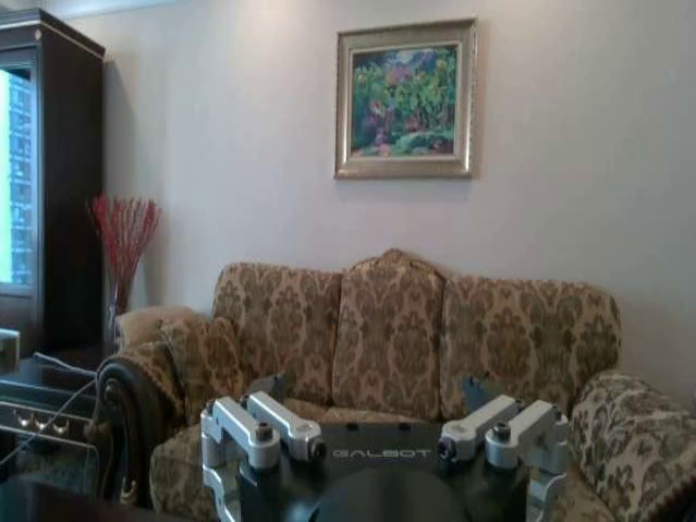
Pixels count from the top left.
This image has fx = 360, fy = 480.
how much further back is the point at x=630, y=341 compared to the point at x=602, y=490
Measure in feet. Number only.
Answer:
2.0
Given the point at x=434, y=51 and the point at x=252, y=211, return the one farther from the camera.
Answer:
point at x=252, y=211
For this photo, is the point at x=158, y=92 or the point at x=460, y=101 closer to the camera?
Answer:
point at x=460, y=101
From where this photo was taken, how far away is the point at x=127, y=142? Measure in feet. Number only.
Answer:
8.6
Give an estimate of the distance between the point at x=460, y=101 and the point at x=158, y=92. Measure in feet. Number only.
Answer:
6.8
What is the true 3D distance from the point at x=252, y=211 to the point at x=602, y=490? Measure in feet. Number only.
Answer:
6.8
